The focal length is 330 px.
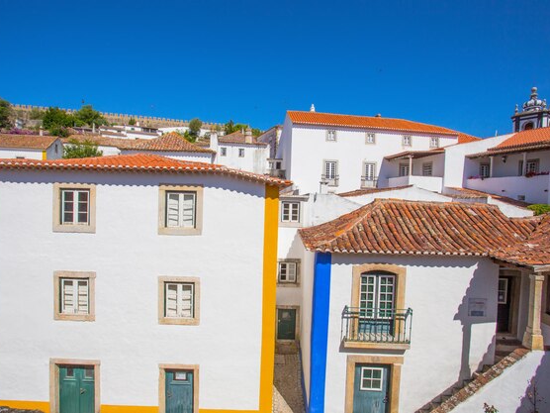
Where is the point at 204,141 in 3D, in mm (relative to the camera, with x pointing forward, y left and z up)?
(62988, 13493, 12422)

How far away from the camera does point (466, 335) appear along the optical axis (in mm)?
11125

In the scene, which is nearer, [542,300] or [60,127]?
[542,300]

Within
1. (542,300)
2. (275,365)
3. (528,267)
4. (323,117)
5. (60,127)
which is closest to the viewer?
(528,267)

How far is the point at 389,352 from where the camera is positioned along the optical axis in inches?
429

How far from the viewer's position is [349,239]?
10907mm

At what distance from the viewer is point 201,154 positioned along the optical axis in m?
24.6

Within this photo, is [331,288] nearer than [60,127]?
Yes

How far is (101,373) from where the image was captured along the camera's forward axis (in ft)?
35.4

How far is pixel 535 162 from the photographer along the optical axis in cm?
2606

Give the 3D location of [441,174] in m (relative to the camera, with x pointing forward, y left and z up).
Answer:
(30.64, -15.00, 2.86)

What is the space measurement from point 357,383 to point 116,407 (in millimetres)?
8030

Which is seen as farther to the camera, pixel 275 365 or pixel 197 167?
pixel 275 365

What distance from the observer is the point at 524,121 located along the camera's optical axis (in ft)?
126

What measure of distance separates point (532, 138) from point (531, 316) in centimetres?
2588

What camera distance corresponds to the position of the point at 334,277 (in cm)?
1077

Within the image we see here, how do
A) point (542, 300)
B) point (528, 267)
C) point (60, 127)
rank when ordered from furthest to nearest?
point (60, 127), point (542, 300), point (528, 267)

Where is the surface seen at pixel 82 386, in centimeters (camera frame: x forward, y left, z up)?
(1091, 643, -601)

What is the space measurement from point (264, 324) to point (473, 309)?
685 centimetres

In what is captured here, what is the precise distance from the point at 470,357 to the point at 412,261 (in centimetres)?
372

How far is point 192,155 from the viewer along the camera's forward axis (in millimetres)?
24744

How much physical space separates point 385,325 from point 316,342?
2328 millimetres

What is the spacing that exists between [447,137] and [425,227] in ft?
96.5
